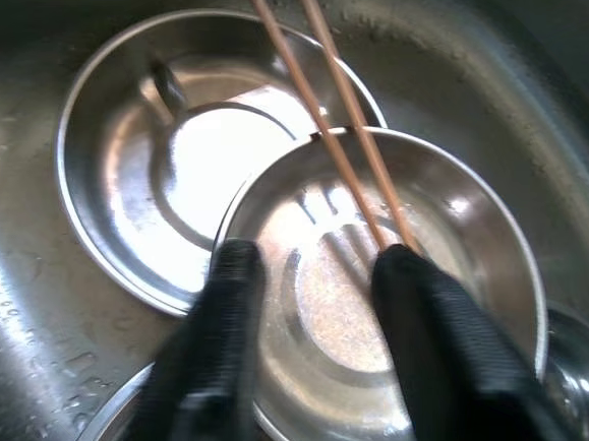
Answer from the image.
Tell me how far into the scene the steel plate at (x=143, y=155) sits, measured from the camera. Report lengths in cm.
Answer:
24.2 centimeters
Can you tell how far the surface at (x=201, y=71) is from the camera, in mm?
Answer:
258 millimeters
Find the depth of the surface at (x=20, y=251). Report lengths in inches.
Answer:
8.4 inches
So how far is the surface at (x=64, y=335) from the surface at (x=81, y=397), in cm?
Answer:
3.3 centimeters
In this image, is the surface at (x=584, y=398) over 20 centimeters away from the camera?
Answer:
Yes
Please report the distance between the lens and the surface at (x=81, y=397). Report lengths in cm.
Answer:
20.6 centimeters
